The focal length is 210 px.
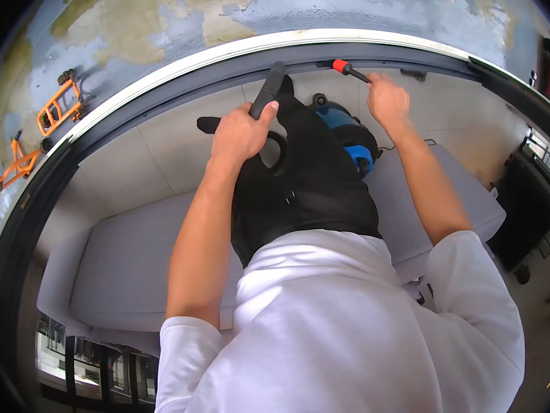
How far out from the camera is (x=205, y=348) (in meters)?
0.20

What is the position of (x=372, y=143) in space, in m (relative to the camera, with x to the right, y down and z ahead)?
(0.413, -0.273, 0.810)

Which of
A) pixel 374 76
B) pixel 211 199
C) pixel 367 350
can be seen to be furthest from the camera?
pixel 374 76

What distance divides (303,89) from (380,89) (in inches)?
27.98

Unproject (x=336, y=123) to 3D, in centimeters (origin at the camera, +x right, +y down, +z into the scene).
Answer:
(26.1, -36.4, 84.2)

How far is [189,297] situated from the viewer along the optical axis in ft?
0.82

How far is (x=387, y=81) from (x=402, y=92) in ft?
0.12

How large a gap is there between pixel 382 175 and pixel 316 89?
0.54m

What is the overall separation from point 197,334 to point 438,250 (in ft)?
1.11

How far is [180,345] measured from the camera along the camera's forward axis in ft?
0.66

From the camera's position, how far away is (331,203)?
0.42 m

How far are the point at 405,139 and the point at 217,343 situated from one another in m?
0.43

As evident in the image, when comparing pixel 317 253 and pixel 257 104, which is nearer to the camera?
pixel 317 253

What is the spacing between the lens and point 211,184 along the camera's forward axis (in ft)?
0.92

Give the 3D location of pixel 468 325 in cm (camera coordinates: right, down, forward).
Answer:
(17.8, 11.0, 10.7)

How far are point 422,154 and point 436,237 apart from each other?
14.1 cm

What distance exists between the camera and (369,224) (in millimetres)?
395

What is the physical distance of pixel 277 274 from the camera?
28.1 centimetres

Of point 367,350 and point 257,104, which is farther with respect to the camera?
point 257,104

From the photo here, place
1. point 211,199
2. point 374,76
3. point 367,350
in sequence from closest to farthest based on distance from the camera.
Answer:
point 367,350 → point 211,199 → point 374,76

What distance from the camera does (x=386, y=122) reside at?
32.7 centimetres

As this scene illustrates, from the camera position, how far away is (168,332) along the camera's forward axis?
21.7 centimetres
